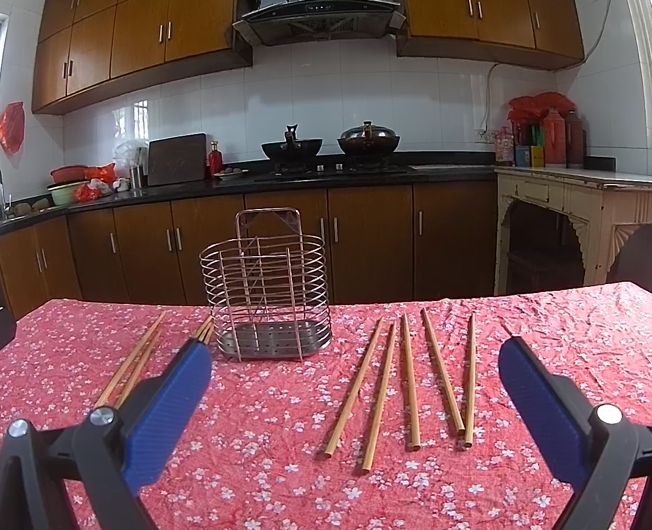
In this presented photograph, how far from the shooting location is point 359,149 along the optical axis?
5.416ft

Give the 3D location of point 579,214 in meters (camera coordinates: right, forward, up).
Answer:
(0.714, 0.793, 0.136)

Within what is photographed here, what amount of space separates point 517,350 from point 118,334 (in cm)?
54.4

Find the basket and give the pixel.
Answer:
[267,291]

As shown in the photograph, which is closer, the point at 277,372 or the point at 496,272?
the point at 277,372

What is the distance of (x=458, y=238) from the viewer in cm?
153.9

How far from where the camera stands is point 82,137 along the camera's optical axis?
2.04m

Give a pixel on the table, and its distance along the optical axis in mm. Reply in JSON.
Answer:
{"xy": [641, 362], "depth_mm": 283}

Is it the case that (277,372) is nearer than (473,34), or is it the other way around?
(277,372)

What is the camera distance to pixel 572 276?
3.562 ft

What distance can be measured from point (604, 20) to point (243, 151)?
7.598ft

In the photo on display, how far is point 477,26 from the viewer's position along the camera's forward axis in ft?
4.57

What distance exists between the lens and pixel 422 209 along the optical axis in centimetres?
150.6

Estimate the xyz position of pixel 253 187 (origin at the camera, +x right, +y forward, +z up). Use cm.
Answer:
(-33.0, 151.3, 34.4)

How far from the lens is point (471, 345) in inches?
15.43

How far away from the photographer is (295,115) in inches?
76.58

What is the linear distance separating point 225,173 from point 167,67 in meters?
0.74

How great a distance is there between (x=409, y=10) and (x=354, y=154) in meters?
0.84

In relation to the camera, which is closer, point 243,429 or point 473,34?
point 243,429
